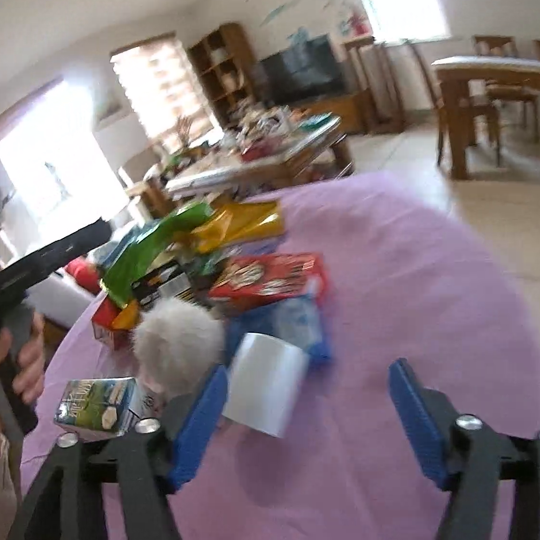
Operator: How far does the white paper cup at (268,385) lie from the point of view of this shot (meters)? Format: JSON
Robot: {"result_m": 0.154}
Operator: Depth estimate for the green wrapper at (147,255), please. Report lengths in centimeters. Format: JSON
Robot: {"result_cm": 30.8}
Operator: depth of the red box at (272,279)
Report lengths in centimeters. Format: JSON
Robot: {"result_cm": 23.4}
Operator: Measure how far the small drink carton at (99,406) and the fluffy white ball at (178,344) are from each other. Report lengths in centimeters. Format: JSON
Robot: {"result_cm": 9.7}
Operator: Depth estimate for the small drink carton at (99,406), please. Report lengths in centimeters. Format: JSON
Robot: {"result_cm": 19.0}
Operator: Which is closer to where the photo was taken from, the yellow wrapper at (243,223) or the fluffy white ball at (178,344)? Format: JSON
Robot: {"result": "fluffy white ball"}
